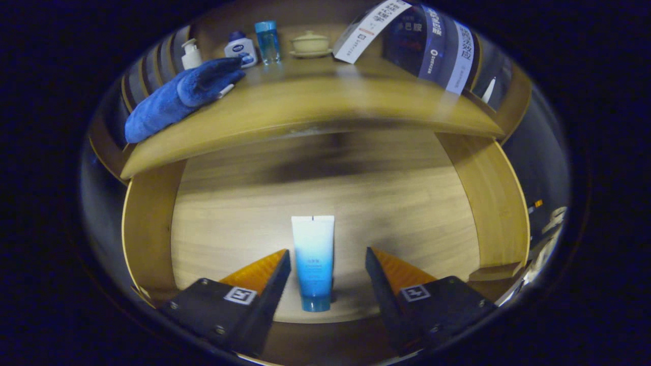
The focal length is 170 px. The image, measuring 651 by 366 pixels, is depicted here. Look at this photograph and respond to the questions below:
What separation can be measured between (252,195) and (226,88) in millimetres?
166

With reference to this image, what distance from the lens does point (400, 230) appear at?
7.17 inches

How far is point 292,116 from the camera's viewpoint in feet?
0.36

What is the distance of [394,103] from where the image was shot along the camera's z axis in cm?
12.2

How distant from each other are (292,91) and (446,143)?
25.7 centimetres

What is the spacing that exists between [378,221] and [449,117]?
0.518 ft

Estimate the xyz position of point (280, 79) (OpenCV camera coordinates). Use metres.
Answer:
(-0.059, -0.154, 0.152)

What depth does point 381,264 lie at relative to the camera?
0.369 feet

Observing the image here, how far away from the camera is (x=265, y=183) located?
213 millimetres

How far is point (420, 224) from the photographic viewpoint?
0.606 ft

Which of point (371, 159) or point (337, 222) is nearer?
point (337, 222)

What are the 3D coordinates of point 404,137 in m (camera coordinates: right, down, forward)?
(0.131, -0.105, 0.255)

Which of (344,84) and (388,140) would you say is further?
(388,140)

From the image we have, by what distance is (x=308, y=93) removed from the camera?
0.420 feet

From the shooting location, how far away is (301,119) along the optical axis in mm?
107

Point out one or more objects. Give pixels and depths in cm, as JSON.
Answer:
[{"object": "open drawer", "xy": [229, 213], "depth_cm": 19.0}, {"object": "countertop", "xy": [315, 101], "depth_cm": 11.9}]

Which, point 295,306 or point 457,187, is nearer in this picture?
point 295,306

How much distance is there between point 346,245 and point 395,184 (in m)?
0.11
